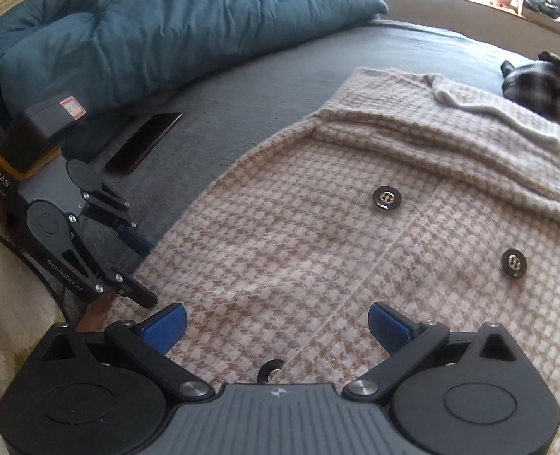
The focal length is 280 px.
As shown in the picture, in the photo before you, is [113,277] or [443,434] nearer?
[443,434]

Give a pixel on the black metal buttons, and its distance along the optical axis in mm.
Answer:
(387, 198), 251 mm

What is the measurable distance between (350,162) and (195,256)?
0.588 ft

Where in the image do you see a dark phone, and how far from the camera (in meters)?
(146, 141), 0.443 meters

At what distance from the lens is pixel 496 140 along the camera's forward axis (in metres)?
0.250

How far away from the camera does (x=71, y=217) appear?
0.193 metres

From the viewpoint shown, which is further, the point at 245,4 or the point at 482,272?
the point at 245,4

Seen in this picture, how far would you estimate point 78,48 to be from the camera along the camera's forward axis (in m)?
0.343

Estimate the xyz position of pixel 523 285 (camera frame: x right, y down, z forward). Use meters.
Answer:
(0.193, 0.044, 0.170)

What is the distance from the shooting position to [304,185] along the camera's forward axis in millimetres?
284

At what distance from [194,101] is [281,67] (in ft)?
0.671

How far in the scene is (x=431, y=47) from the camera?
0.614 m

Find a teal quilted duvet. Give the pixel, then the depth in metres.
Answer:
[146,37], 0.417 metres

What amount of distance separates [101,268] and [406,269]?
231mm

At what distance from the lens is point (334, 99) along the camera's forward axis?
0.362 m

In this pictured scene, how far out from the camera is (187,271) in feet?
0.802

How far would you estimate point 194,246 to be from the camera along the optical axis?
26.0 cm

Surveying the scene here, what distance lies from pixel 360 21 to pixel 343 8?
4.92 inches

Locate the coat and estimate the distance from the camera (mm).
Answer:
(359,261), 221 mm

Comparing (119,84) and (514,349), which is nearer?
(514,349)

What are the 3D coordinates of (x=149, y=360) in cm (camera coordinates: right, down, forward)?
(-3.4, 3.4, 6.5)
